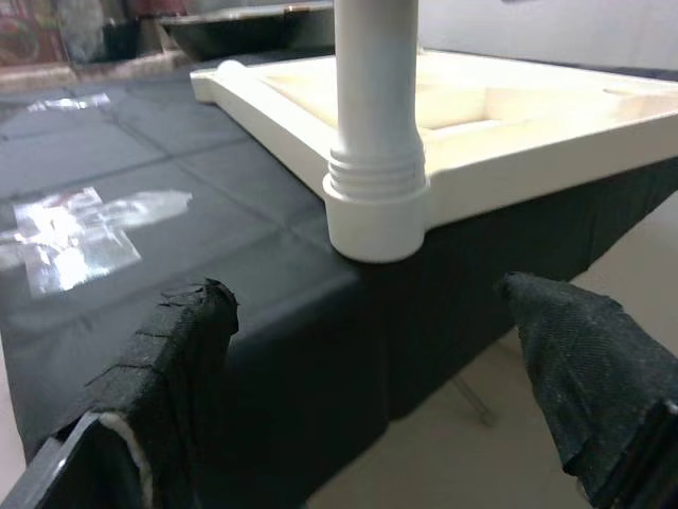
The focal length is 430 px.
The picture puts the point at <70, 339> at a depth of 19.4 cm.
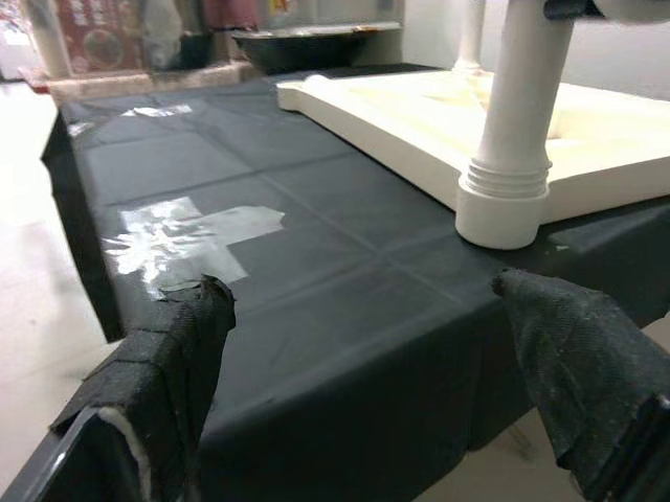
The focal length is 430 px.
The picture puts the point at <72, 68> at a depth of 106.9 cm.
